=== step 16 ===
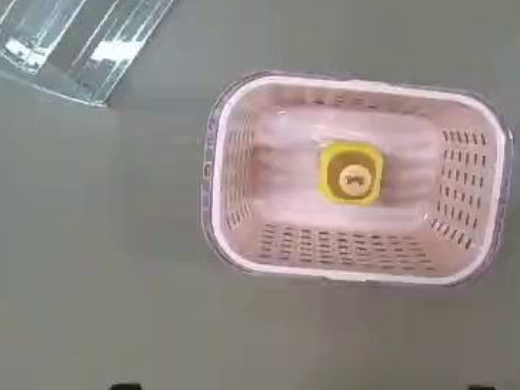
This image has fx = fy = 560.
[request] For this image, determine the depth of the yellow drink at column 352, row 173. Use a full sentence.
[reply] The distance between the camera and the yellow drink at column 352, row 173 comes out to 48.8 centimeters.
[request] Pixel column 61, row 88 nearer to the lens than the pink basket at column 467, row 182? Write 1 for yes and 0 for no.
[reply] 0
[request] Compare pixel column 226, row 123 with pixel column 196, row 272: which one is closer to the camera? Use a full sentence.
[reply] Of pixel column 226, row 123 and pixel column 196, row 272, the camera is closer to pixel column 226, row 123.
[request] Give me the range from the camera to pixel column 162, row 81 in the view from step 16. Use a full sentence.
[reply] From where the picture was taken, pixel column 162, row 81 in the view from step 16 is about 71.4 centimeters away.
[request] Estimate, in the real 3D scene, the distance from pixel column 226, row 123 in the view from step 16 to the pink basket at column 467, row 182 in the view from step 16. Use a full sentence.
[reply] A straight line from pixel column 226, row 123 in the view from step 16 to the pink basket at column 467, row 182 in the view from step 16 would be 27.1 centimeters long.
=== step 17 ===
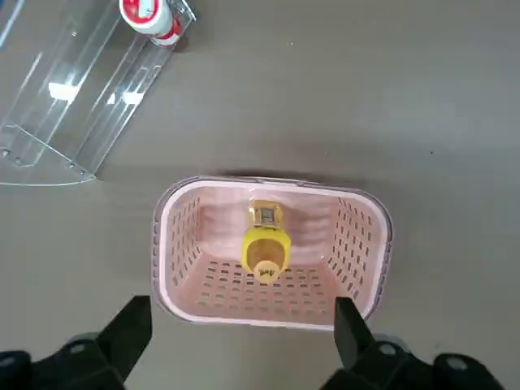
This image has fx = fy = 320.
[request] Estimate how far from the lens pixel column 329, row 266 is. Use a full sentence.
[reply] The picture puts pixel column 329, row 266 at a depth of 55.1 centimeters.
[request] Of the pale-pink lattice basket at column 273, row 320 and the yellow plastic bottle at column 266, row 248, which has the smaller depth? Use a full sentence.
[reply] Measured from the camera, the closer of the pale-pink lattice basket at column 273, row 320 and the yellow plastic bottle at column 266, row 248 is the yellow plastic bottle.
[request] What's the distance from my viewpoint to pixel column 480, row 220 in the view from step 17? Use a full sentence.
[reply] The estimated depth of pixel column 480, row 220 in the view from step 17 from the camera is 57.8 centimeters.
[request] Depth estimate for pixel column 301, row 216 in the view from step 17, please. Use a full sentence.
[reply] The estimated depth of pixel column 301, row 216 in the view from step 17 from the camera is 56.3 centimeters.
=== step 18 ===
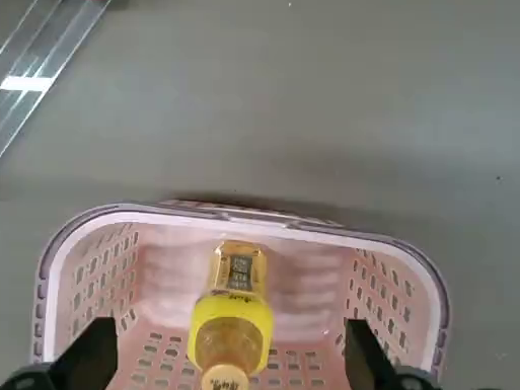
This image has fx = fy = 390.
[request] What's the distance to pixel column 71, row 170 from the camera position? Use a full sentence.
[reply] From the lens, pixel column 71, row 170 is about 43.2 centimeters away.
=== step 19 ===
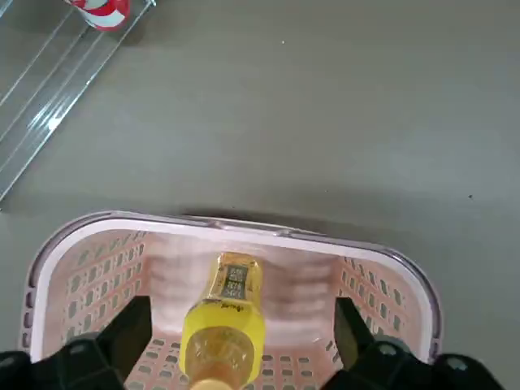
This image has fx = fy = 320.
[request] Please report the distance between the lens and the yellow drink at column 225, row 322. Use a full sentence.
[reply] As far as I can tell, the yellow drink at column 225, row 322 is 22.0 centimeters from the camera.
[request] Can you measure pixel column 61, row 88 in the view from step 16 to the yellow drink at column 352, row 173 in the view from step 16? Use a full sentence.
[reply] The actual distance between pixel column 61, row 88 in the view from step 16 and the yellow drink at column 352, row 173 in the view from step 16 is close to 41.0 centimeters.
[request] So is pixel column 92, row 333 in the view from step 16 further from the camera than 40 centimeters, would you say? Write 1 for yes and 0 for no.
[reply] 1
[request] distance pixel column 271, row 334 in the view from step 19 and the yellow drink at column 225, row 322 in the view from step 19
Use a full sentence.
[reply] The segment joining pixel column 271, row 334 in the view from step 19 and the yellow drink at column 225, row 322 in the view from step 19 has a length of 20.3 centimeters.
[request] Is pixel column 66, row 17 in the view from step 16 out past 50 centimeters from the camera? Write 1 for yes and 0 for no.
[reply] 1
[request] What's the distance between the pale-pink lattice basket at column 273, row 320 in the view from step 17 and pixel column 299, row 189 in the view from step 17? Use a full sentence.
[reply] The distance from the pale-pink lattice basket at column 273, row 320 in the view from step 17 to pixel column 299, row 189 in the view from step 17 is 18.6 centimeters.
